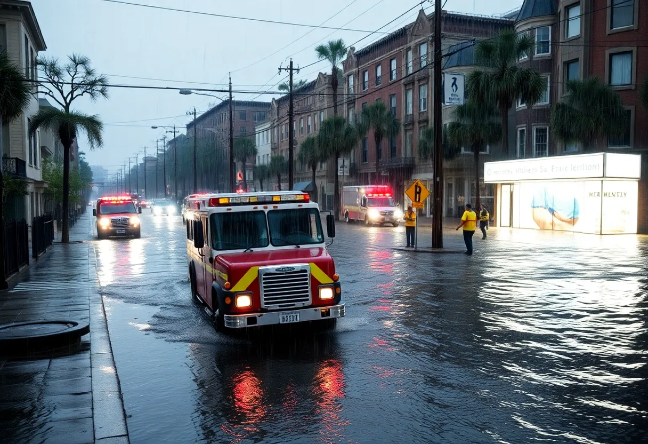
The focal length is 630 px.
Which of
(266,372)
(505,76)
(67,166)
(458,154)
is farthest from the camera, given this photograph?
(458,154)

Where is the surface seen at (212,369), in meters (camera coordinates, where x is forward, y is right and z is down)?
(7.88, -1.39, 1.84)

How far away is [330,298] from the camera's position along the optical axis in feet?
30.8

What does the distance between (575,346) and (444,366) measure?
226 cm

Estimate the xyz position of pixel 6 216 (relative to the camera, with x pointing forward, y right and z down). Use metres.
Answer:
(25.22, -12.70, -0.22)

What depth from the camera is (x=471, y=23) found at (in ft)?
179

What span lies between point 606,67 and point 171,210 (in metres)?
48.6

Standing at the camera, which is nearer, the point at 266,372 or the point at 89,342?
the point at 266,372

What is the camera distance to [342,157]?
69250 mm

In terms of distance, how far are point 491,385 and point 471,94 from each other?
34079 mm

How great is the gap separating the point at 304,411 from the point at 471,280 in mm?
10473

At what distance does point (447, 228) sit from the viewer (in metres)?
38.8

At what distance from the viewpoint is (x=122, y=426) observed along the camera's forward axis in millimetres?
5801

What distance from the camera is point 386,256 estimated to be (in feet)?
72.3

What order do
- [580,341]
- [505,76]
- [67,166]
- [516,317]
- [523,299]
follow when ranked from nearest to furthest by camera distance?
[580,341], [516,317], [523,299], [67,166], [505,76]

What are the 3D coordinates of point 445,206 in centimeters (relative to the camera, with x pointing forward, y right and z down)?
(5425, 1046, -135)

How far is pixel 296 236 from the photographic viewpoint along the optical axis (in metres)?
10.2

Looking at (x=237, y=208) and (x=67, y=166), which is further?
(x=67, y=166)

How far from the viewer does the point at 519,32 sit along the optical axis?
3938 centimetres

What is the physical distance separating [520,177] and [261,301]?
103ft

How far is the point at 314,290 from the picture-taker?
927 centimetres

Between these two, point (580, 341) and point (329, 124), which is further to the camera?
point (329, 124)

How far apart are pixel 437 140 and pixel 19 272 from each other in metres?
15.0
